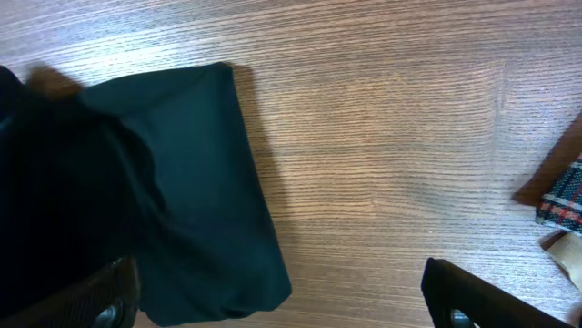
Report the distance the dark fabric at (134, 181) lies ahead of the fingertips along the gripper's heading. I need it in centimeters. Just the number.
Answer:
14.1
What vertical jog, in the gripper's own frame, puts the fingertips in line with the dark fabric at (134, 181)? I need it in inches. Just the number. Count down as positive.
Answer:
1.7
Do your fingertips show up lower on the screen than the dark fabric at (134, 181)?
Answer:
yes
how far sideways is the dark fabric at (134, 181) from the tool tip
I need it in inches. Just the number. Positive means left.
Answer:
5.0
